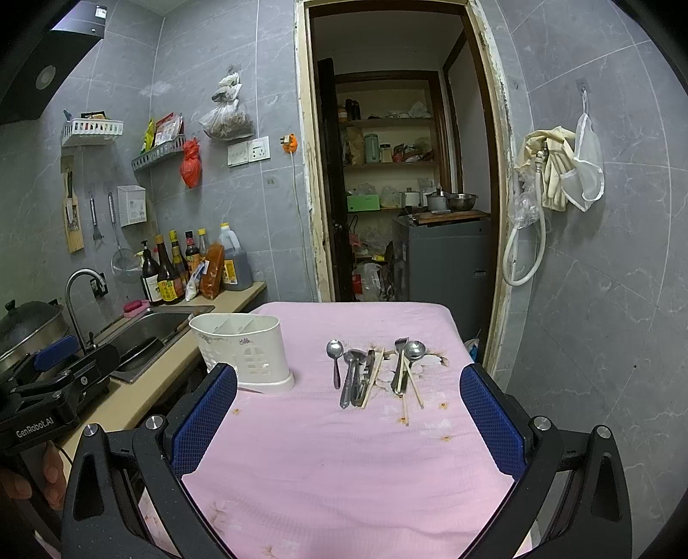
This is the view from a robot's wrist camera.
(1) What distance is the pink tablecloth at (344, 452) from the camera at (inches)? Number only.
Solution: 12.0
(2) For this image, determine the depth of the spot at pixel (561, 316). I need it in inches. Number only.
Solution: 26.1
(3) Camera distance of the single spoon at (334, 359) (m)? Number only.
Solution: 0.524
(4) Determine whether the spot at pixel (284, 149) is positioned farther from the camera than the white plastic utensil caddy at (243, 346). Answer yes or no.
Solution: yes
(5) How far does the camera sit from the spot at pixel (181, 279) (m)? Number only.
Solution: 0.905
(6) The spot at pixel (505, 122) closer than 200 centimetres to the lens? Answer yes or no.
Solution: yes
